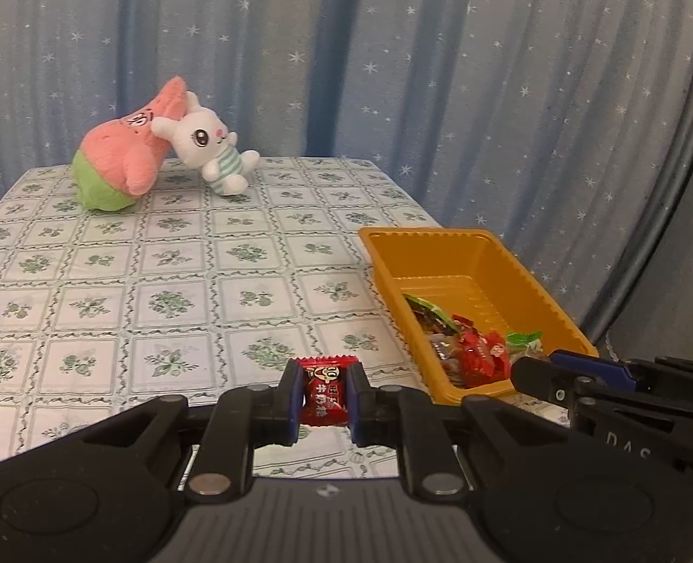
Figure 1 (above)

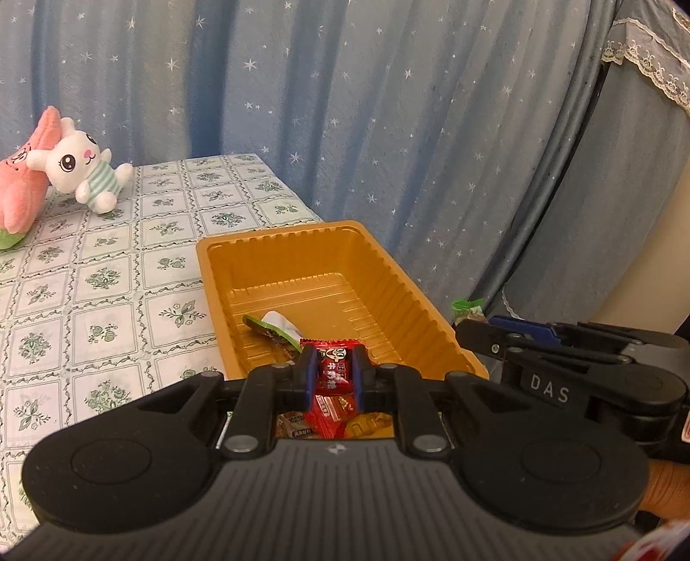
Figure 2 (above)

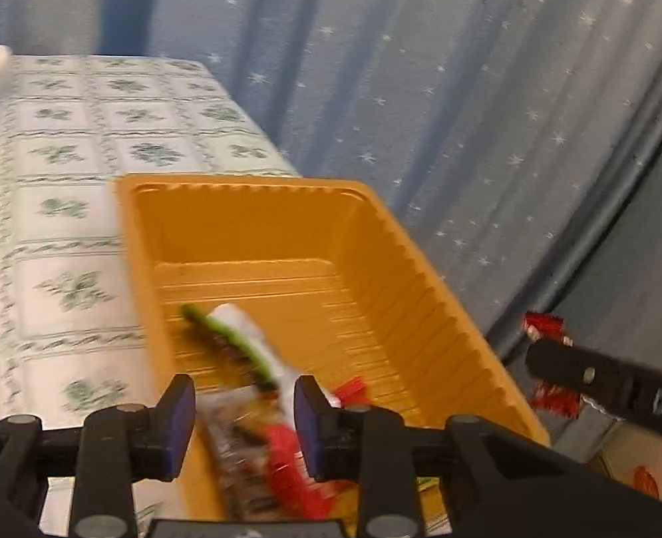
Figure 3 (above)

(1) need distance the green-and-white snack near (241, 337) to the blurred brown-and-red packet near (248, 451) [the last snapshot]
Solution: approximately 7.3 cm
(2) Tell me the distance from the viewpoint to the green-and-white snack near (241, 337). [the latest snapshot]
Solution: approximately 29.1 cm
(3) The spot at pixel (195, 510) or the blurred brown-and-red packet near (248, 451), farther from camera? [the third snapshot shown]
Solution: the blurred brown-and-red packet near (248, 451)
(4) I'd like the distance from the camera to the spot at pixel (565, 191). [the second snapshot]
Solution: approximately 84.0 cm
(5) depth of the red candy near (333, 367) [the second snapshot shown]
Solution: approximately 13.3 cm
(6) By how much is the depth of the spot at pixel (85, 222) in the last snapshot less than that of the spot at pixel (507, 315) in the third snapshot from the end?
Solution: 14.6 cm
